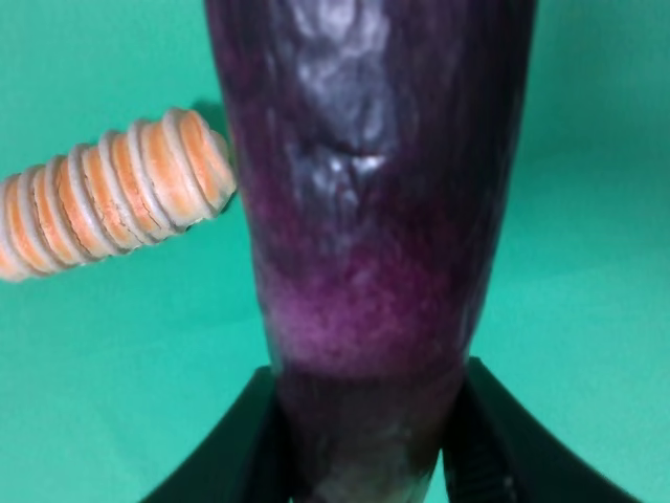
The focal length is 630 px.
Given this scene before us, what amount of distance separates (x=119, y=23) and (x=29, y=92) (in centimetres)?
7.2

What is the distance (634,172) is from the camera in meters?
0.32

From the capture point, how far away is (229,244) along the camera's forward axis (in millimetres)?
360

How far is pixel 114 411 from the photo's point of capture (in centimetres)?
36.2

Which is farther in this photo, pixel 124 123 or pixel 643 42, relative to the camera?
pixel 124 123

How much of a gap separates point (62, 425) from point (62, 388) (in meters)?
0.02

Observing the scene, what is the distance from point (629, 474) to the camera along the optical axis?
0.986 ft

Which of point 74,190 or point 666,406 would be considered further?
point 74,190

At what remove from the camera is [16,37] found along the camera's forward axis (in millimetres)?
409

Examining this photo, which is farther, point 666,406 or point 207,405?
point 207,405

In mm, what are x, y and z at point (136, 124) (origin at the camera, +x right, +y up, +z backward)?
(-104, 65, -337)

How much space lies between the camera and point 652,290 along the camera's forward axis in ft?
1.01

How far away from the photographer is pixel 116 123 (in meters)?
0.39

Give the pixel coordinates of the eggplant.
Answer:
(366,210)

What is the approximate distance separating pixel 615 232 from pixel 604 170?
1.24 inches

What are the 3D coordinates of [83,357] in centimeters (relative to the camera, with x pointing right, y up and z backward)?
(-14.5, -6.3, -37.1)

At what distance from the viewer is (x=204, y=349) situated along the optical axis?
35.5 cm
